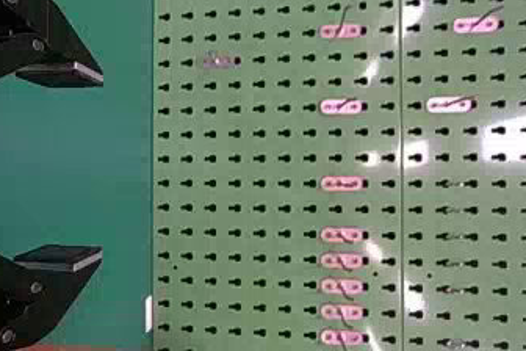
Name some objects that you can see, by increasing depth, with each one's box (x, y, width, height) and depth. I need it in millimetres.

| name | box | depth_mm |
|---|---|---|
| pink plastic hook | [454, 16, 47, 18] | 609 |
| pink plastic hook | [427, 96, 49, 17] | 611 |
| pink plastic hook | [319, 304, 44, 17] | 626 |
| pink plastic hook | [321, 277, 42, 19] | 628 |
| pink plastic hook | [321, 252, 47, 18] | 629 |
| pink plastic hook | [321, 227, 45, 16] | 629 |
| pink plastic hook | [321, 176, 44, 15] | 630 |
| pink plastic hook | [319, 24, 46, 15] | 633 |
| pink plastic hook | [319, 99, 46, 15] | 635 |

